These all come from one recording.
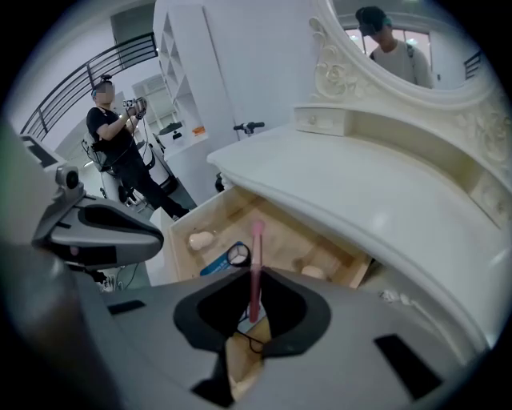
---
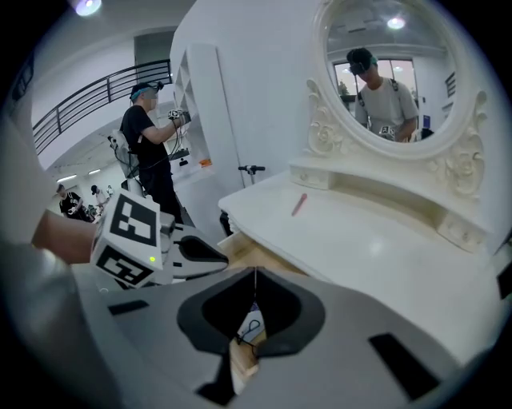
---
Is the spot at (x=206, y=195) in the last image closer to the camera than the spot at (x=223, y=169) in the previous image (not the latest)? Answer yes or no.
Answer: no
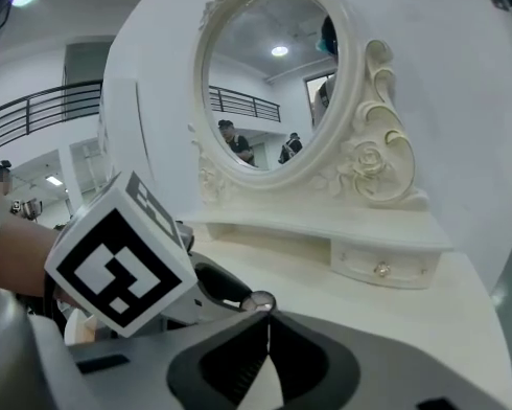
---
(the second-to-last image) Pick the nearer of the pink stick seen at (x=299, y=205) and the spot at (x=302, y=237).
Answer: the spot at (x=302, y=237)
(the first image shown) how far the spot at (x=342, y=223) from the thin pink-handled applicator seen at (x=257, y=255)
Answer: 9.6 centimeters
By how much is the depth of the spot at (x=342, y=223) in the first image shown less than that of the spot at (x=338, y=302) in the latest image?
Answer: 8.0 centimeters
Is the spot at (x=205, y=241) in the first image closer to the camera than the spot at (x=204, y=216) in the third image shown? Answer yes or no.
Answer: yes
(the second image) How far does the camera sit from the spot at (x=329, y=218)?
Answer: 28.7 centimeters
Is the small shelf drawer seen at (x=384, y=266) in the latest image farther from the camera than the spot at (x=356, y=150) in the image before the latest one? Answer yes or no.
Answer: no
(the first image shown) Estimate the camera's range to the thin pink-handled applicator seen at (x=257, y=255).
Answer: 12.8 centimeters
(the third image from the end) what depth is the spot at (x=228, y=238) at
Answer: 28.5 centimeters
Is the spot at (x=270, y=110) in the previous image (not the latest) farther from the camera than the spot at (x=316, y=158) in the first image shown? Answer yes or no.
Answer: yes
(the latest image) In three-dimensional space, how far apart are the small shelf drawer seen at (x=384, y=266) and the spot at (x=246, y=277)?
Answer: 24.8 centimeters
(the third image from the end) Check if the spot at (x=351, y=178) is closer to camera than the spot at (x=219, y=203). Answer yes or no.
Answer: yes
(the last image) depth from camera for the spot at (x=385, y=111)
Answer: 21.1 centimeters
